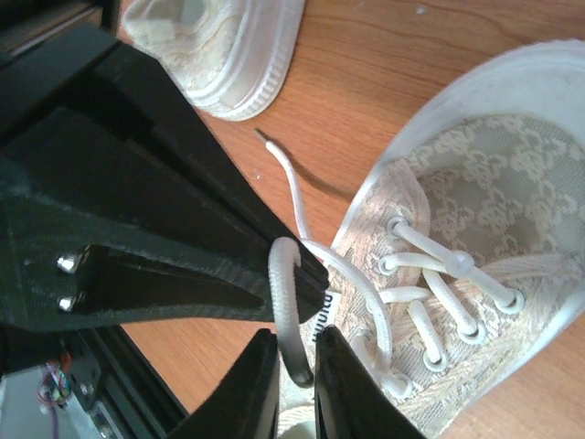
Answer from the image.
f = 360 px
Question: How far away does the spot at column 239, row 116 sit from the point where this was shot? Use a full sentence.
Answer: The spot at column 239, row 116 sits 9.6 in from the camera.

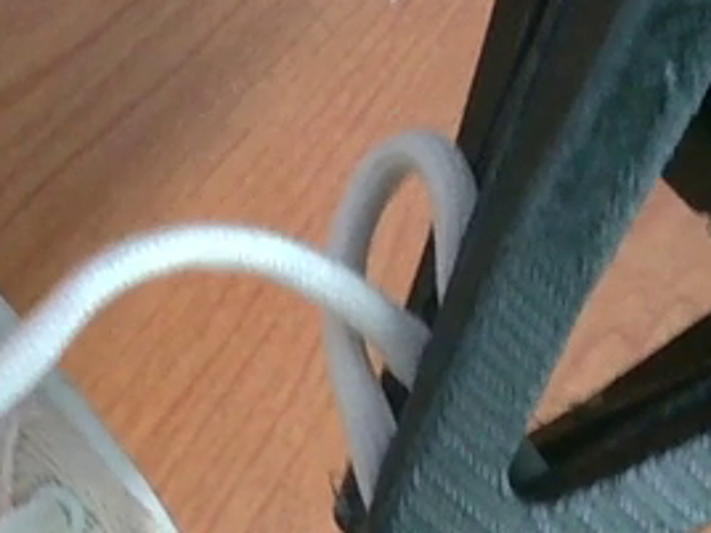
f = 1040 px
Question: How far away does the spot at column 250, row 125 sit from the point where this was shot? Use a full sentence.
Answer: The spot at column 250, row 125 sits 9.4 in from the camera.

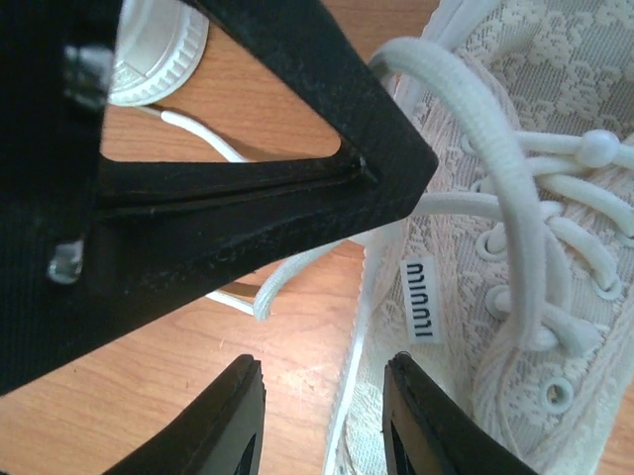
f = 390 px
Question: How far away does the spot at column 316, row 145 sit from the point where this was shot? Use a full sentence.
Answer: The spot at column 316, row 145 sits 6.9 in from the camera.

